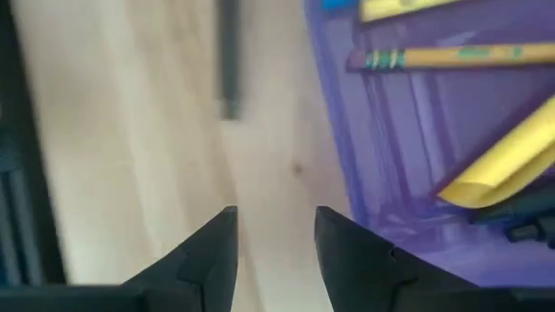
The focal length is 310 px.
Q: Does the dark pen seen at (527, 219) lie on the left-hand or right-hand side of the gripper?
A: right
